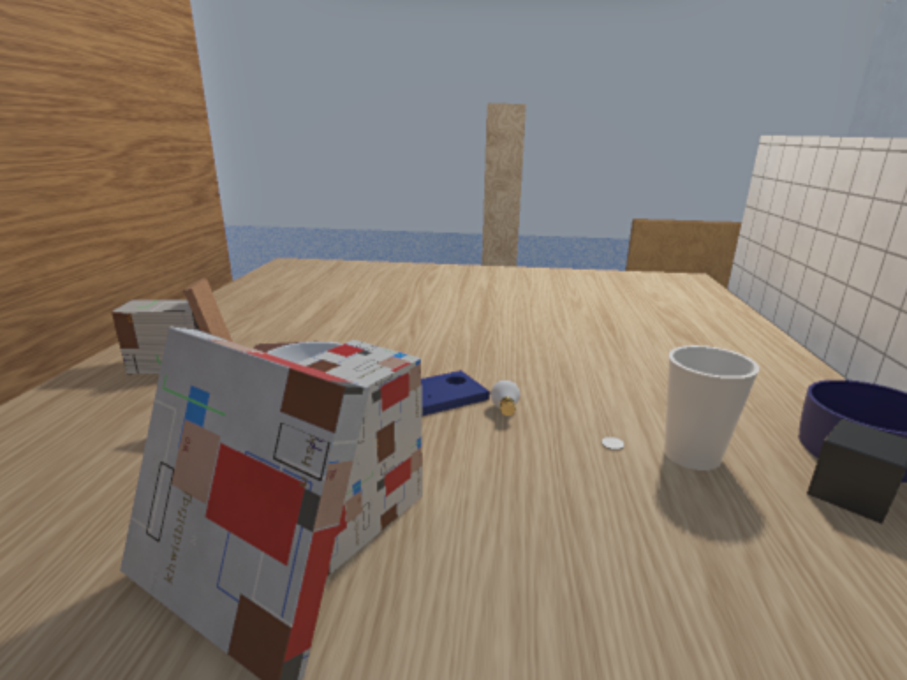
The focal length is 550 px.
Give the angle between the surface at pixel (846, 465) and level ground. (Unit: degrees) 90
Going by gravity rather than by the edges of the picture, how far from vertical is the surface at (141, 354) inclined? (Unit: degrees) 0
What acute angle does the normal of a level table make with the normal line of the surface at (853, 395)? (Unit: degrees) 88
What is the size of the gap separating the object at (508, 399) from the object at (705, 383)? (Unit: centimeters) 12.9
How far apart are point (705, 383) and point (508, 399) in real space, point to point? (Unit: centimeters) 17.3
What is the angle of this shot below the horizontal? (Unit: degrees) 21
